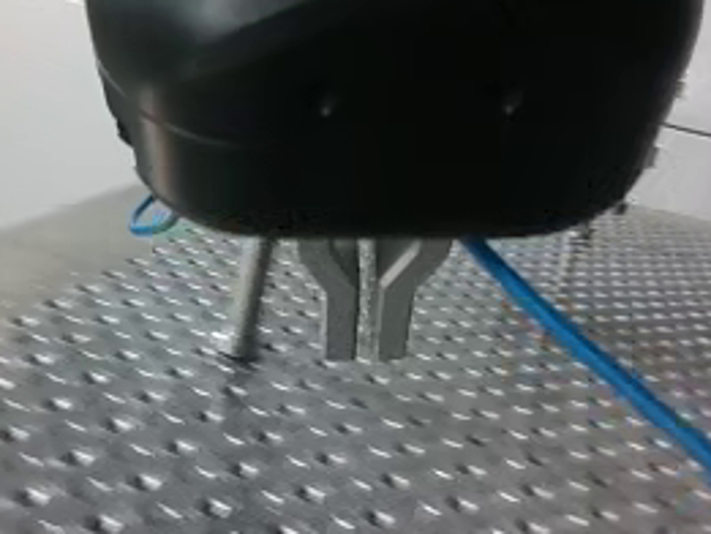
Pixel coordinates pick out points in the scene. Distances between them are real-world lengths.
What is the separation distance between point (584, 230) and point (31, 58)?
104.9 centimetres

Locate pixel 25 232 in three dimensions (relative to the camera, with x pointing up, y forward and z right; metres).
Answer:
(0.015, 0.361, -0.146)

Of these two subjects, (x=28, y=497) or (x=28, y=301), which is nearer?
(x=28, y=497)

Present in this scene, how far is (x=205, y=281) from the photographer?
1.161ft

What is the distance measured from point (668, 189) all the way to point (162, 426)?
1016 millimetres

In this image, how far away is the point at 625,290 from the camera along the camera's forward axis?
47.3 centimetres

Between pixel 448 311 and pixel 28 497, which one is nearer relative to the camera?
pixel 28 497

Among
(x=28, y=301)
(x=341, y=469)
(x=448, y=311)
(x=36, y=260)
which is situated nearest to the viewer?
(x=341, y=469)

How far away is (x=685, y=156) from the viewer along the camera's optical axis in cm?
111.6

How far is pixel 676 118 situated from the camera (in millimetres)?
1143

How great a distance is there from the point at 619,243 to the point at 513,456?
33.8cm

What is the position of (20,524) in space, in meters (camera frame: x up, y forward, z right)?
(-0.060, 0.187, -0.078)

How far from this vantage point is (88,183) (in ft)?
4.467

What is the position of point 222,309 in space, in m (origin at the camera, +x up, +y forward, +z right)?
(-0.017, 0.330, -0.054)

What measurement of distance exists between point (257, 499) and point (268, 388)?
6.4 cm

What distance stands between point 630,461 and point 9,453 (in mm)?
198

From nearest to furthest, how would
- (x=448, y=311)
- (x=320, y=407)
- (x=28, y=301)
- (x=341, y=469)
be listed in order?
(x=341, y=469) → (x=320, y=407) → (x=28, y=301) → (x=448, y=311)

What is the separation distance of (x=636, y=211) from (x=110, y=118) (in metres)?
0.905

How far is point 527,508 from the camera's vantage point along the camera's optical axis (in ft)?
0.796

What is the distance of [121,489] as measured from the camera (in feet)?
0.683

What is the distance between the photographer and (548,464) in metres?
0.269

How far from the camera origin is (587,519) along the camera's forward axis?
9.63 inches

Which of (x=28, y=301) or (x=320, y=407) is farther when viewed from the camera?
(x=28, y=301)
